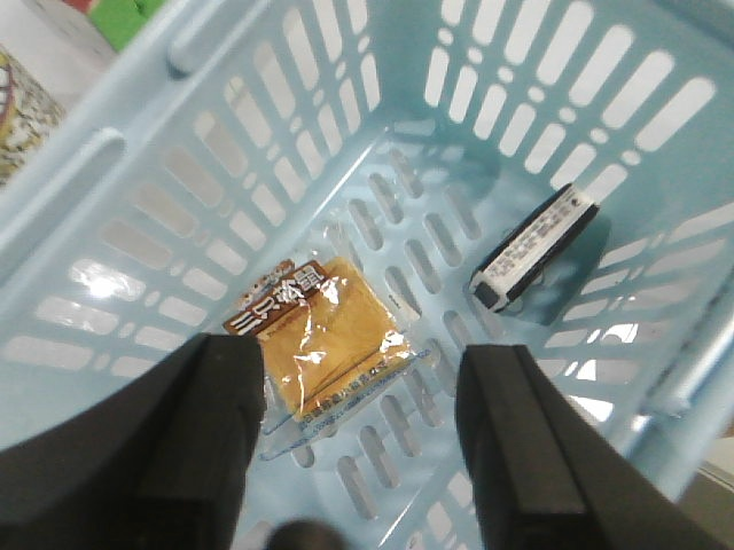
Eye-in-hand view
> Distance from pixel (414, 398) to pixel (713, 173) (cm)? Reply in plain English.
The direct distance between pixel (713, 173) and pixel (414, 398) works out to 20.2 centimeters.
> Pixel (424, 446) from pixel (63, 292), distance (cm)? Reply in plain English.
Measured in 3D, the distance from pixel (424, 446) to pixel (63, 292) is 21.7 centimeters.
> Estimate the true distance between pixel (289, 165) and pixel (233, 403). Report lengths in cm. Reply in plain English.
The distance of pixel (289, 165) from pixel (233, 403) is about 24.1 centimeters.
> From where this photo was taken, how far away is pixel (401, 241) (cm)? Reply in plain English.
Pixel (401, 241) is at a depth of 37.2 centimeters.
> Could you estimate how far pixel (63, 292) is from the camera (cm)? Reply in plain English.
The depth of pixel (63, 292) is 22.7 centimeters.
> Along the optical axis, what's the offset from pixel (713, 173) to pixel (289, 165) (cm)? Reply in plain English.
Relative to the camera, pixel (289, 165) is deeper than pixel (713, 173) by 7.8 centimeters.
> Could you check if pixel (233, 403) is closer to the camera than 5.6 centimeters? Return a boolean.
false
